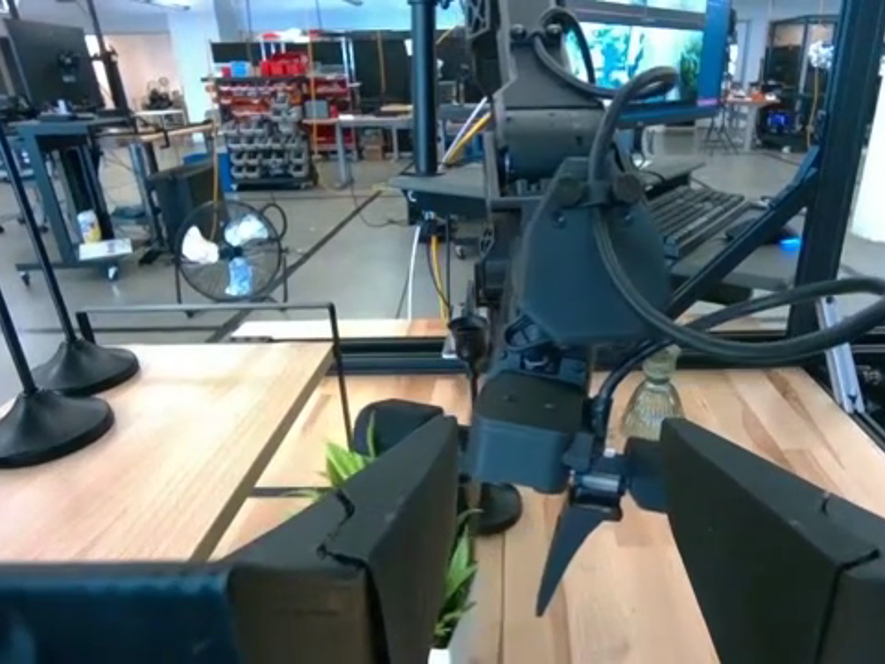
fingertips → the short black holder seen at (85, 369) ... 16.4 inches
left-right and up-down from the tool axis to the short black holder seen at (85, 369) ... left by 11.7 inches and down by 4.0 inches
